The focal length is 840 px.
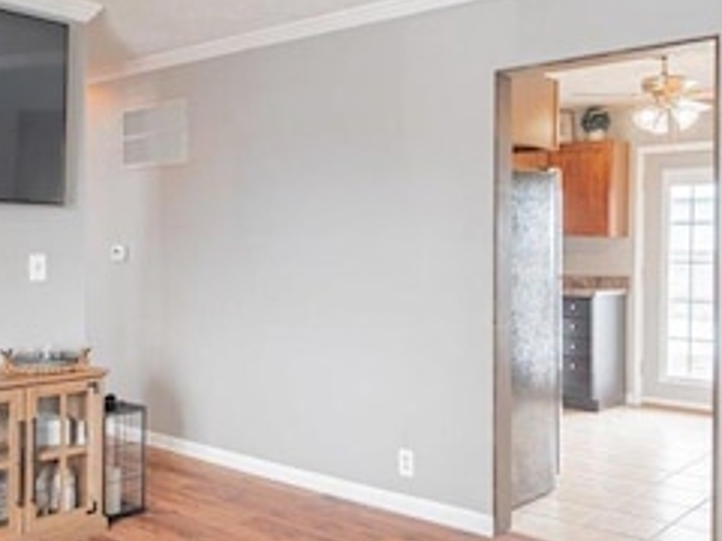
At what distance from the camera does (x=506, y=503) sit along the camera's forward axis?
13.2 feet

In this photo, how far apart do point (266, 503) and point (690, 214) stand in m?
4.65

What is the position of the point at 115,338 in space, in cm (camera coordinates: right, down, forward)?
(-167, 45, 569)

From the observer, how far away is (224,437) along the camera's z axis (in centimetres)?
503

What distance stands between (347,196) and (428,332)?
84 cm

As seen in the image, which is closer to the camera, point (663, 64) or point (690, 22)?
point (690, 22)

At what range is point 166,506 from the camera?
4.28 metres

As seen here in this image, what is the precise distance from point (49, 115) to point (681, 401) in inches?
220

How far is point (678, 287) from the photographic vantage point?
7.25 meters

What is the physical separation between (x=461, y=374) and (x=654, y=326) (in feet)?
12.8

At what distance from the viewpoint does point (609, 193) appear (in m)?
7.16

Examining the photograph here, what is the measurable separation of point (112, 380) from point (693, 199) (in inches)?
195

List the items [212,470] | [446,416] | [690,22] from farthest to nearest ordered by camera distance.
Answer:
[212,470] > [446,416] > [690,22]

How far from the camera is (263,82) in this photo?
4.72 metres

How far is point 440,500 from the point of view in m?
4.12

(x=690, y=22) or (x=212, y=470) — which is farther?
(x=212, y=470)

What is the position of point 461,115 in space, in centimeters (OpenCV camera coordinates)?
(48, -75, 397)

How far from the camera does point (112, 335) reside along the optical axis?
18.7ft

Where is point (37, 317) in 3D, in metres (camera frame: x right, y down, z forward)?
(-1.61, 0.22, 4.13)

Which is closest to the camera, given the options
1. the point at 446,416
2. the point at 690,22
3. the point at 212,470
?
the point at 690,22

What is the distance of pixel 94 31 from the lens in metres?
4.68

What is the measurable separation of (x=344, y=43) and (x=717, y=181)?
204 centimetres
